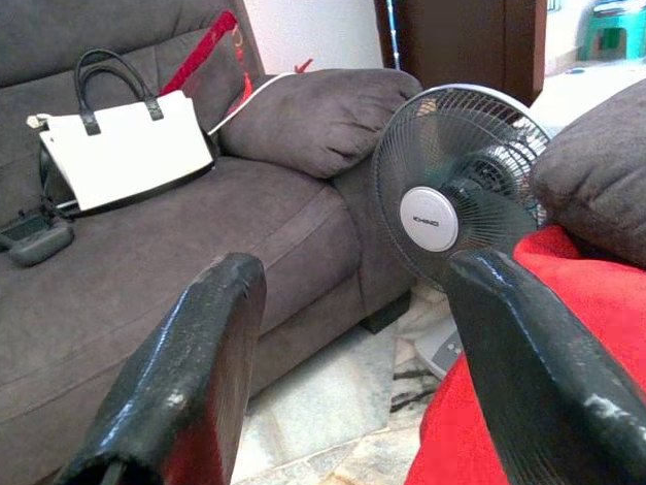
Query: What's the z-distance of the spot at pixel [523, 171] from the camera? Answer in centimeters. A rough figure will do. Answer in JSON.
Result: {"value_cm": 55}
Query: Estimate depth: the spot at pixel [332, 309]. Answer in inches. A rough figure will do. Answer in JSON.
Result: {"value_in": 33}
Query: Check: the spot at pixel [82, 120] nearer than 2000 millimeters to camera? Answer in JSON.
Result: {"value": true}
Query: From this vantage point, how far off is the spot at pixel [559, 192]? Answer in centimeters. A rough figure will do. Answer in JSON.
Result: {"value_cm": 36}
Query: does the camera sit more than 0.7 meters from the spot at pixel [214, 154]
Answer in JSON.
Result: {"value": true}
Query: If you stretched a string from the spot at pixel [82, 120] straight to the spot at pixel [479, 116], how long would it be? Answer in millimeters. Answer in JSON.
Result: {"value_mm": 745}
